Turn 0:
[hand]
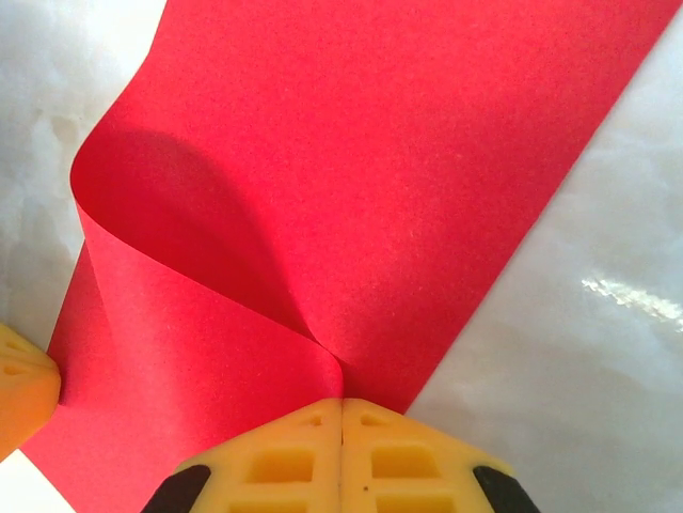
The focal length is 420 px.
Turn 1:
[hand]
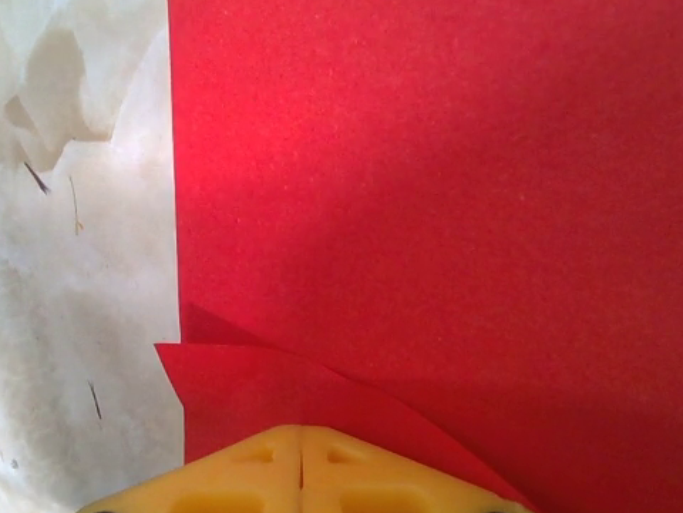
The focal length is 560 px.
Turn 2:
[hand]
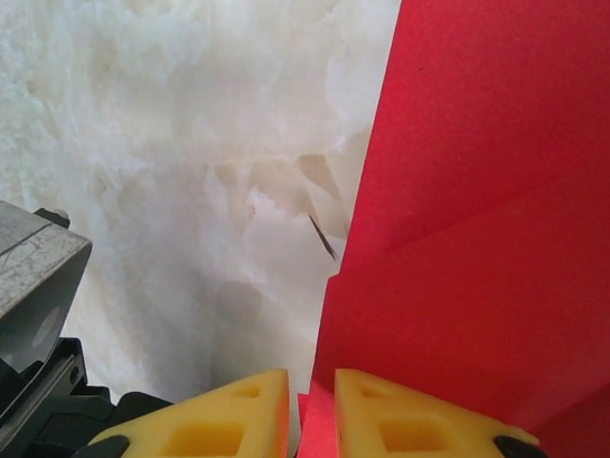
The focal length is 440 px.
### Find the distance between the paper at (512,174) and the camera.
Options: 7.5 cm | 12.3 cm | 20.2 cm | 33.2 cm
7.5 cm

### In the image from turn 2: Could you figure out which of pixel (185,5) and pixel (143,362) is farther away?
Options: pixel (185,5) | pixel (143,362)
pixel (143,362)

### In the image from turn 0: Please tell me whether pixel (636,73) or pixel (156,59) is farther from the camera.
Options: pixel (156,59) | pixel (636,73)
pixel (156,59)

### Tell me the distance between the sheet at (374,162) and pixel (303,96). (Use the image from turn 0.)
2.1 cm

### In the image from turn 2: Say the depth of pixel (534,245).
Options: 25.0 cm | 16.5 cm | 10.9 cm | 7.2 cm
7.2 cm

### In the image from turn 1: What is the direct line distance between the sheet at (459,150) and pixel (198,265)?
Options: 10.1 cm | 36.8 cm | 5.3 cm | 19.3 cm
5.3 cm

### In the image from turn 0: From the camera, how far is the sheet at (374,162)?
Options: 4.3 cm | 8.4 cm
8.4 cm

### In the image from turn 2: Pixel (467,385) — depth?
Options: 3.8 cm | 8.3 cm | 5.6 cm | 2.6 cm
8.3 cm

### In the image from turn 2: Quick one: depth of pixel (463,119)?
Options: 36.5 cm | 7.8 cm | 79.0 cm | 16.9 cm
7.8 cm

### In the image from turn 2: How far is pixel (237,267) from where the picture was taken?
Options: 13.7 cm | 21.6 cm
13.7 cm

